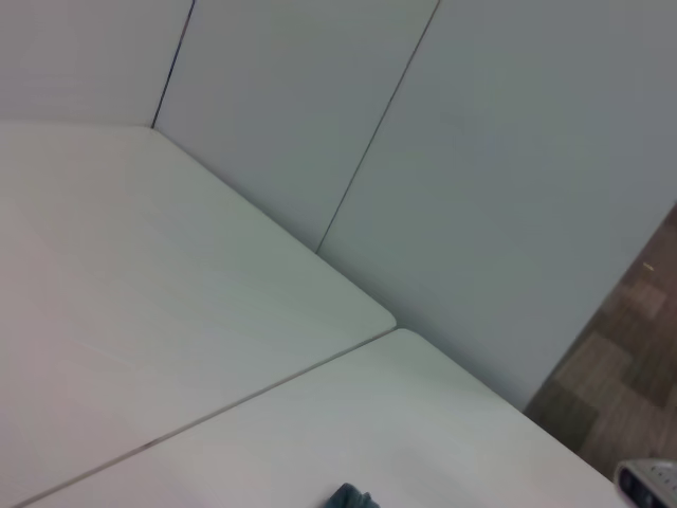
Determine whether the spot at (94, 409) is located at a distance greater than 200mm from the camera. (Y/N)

Y

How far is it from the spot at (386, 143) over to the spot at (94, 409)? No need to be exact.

556mm

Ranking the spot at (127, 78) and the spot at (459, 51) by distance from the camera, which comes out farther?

The spot at (127, 78)

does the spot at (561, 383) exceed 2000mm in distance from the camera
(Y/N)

Y

